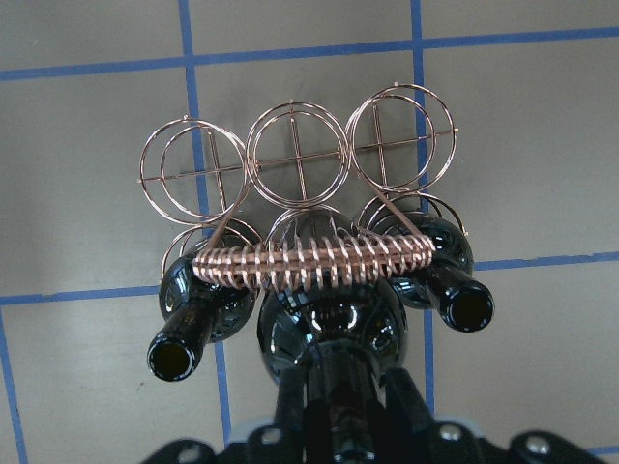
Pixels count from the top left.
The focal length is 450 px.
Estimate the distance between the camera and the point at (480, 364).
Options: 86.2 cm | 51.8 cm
51.8 cm
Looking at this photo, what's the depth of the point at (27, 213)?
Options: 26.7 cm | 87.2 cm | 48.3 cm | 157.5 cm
48.3 cm
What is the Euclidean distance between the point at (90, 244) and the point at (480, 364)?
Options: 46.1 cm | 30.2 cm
46.1 cm
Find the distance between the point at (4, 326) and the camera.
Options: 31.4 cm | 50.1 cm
50.1 cm
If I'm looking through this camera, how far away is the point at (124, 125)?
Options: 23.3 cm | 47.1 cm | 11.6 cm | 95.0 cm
47.1 cm
